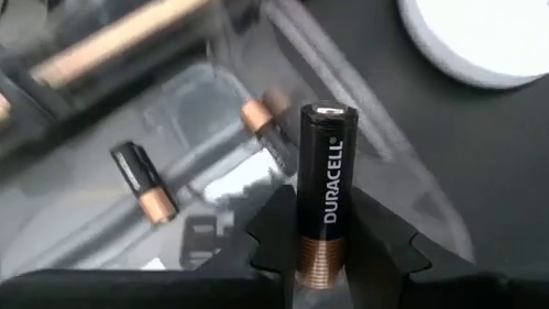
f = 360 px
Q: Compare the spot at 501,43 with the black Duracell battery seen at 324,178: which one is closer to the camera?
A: The black Duracell battery seen at 324,178.
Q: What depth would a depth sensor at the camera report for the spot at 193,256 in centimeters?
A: Approx. 22.2 cm.
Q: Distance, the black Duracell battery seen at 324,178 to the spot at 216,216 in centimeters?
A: Approx. 14.9 cm.
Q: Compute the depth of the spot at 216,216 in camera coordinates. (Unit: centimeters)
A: Approx. 22.5 cm.
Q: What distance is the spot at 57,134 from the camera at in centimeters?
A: Approx. 22.8 cm.
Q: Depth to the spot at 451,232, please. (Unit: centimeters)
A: Approx. 21.8 cm.
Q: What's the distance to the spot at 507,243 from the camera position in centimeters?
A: Approx. 22.9 cm.
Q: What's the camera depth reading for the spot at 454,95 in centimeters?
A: Approx. 24.4 cm.
